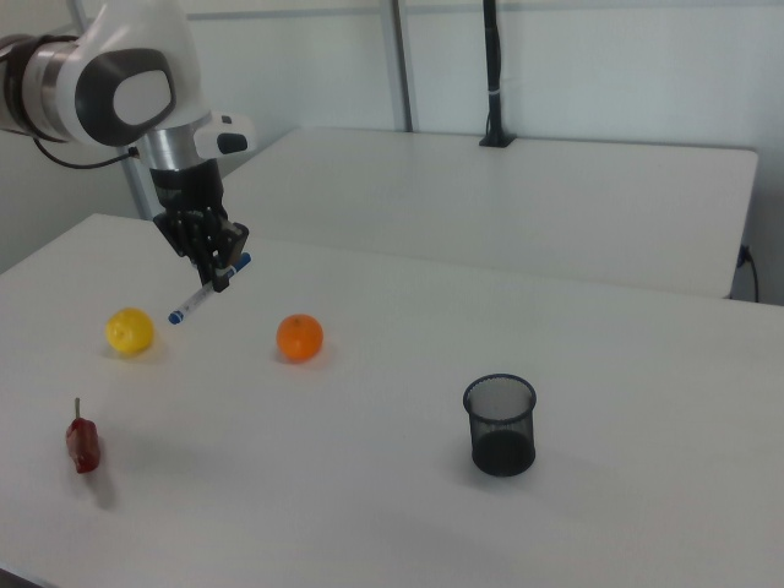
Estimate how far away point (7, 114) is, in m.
0.726
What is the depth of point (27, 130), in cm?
74.1
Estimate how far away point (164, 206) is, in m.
0.852
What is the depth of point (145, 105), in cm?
71.4
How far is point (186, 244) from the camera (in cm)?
90.4
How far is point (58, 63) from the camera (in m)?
0.686
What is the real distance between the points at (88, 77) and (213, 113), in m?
0.178
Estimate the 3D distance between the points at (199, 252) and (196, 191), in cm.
11.3
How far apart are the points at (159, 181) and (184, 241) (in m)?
0.095
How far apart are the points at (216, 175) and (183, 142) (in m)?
0.066
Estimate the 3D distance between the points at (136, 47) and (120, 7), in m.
0.040
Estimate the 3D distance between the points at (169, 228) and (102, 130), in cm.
23.4
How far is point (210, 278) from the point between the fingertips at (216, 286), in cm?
1.2
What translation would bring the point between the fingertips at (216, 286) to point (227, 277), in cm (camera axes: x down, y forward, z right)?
-1.1, -1.9, 1.8
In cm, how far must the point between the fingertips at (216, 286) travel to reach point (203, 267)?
3.0
